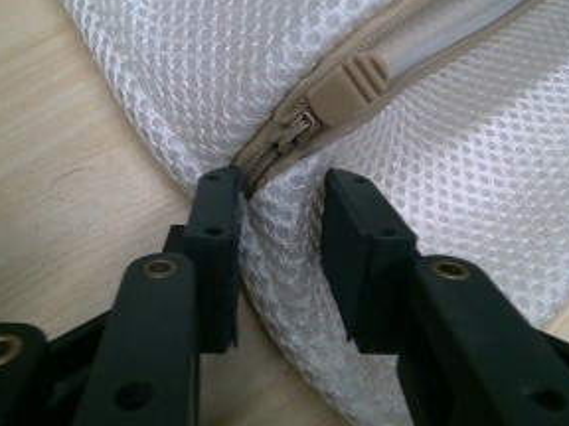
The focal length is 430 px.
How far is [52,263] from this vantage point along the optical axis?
0.100 metres

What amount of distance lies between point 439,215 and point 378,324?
4.4 centimetres

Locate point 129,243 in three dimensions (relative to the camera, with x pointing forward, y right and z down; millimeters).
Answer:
(105, -39, 8)

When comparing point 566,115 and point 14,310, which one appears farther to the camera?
point 566,115

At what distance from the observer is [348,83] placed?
0.097 meters

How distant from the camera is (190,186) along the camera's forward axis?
10.5 cm

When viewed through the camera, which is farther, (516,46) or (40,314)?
(516,46)

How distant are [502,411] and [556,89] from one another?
0.131 m

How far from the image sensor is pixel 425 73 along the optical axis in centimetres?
13.3

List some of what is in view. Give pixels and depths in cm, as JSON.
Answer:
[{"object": "beige zipper slider", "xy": [344, 85], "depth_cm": 9.7}]

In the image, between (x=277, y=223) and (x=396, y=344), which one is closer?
(x=396, y=344)

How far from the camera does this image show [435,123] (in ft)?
0.427

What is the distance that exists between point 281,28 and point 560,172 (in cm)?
9.1

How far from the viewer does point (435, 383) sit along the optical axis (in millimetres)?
65

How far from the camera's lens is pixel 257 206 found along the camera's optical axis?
103mm

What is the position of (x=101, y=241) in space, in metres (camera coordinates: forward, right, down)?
(0.104, -0.046, 0.007)

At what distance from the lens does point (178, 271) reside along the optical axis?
70 mm

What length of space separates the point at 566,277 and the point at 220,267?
8.7 cm
